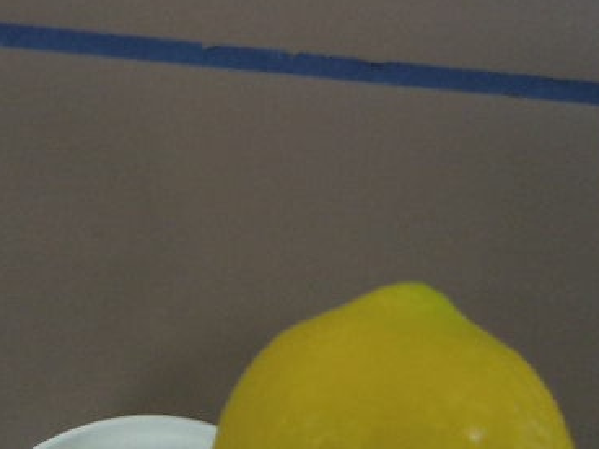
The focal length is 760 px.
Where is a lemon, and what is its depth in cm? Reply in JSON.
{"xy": [383, 414], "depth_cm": 14.6}
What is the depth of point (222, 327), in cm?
27.1
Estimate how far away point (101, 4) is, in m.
0.292
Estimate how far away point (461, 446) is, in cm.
14.4
